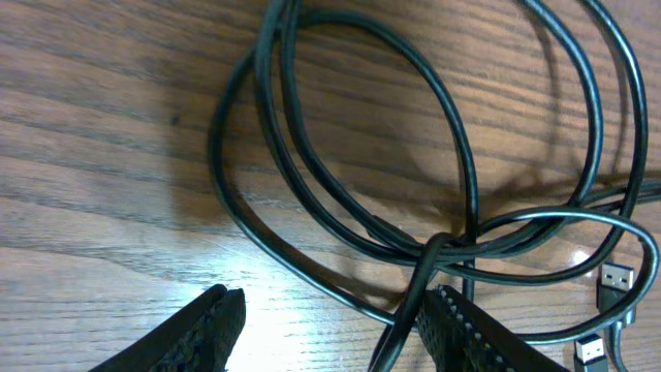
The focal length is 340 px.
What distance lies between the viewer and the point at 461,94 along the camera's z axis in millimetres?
135

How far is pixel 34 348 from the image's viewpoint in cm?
11.0

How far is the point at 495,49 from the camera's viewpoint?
0.136m

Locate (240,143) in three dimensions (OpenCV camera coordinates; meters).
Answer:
(-0.032, -0.015, 0.116)

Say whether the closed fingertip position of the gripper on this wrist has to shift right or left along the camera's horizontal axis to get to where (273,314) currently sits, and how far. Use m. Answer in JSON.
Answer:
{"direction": "left", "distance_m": 0.022}

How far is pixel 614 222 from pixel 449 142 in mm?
79

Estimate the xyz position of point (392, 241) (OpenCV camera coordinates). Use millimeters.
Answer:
(23, 21, 128)

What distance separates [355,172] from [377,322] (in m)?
0.067

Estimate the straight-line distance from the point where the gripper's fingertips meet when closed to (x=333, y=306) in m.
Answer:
0.045

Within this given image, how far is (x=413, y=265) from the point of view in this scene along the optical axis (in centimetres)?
13.1

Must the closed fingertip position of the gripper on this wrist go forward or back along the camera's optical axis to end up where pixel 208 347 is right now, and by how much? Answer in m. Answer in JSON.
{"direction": "back", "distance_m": 0.017}

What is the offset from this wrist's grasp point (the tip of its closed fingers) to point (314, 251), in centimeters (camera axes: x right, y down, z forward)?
(-0.6, -0.8, 3.5)

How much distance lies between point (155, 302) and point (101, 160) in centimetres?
5.2

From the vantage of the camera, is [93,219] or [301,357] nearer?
[93,219]

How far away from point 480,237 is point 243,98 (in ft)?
0.380

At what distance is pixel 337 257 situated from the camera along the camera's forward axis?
134mm

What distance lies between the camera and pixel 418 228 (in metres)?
0.141

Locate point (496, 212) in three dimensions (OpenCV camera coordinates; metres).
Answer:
(0.074, 0.012, 0.151)

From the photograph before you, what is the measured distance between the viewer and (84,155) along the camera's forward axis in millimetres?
104

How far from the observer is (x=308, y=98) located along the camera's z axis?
0.392 feet

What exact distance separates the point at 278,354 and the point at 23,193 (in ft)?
0.339

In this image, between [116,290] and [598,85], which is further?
[598,85]

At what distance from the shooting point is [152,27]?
10.3 cm

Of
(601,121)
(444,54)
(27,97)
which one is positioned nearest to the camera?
(27,97)

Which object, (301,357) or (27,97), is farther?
(301,357)

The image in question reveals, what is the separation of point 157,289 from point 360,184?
83mm

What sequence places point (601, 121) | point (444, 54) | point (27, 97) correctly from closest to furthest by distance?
point (27, 97), point (444, 54), point (601, 121)
